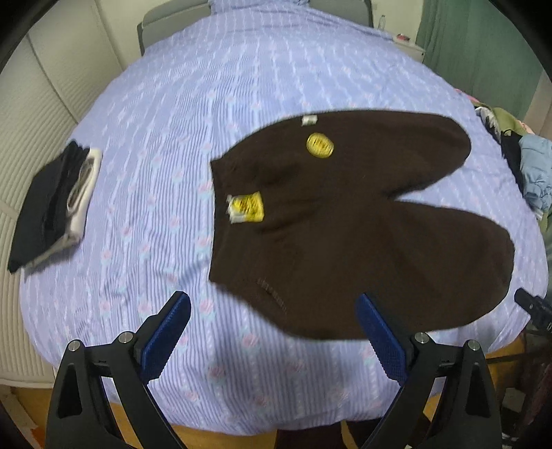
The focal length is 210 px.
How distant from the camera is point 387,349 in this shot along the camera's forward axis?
2.76 inches

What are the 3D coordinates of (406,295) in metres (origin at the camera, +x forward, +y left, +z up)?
(0.221, -0.167, -0.074)

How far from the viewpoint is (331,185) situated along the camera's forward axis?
0.267m

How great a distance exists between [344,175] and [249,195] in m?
0.136

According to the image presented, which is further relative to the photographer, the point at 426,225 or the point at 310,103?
the point at 310,103

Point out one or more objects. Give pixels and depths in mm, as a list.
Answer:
- lavender bed cover (172,138): 359 mm
- round yellow sticker (319,145): 301 mm
- yellow tag (246,207): 248 mm

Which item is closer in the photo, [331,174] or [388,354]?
[388,354]

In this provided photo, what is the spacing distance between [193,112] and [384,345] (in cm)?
49.2

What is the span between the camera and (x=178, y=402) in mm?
199

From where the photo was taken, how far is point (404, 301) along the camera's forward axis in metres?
0.220

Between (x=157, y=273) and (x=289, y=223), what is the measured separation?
197mm

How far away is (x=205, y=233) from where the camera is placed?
0.283 meters

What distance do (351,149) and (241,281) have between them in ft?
0.840

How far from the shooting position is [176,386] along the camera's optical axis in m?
0.206

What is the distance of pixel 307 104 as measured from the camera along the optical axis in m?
0.365

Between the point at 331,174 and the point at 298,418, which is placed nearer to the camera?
the point at 298,418

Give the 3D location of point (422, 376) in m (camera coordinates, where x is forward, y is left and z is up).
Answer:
(0.047, -0.050, -0.047)

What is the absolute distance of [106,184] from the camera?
342mm
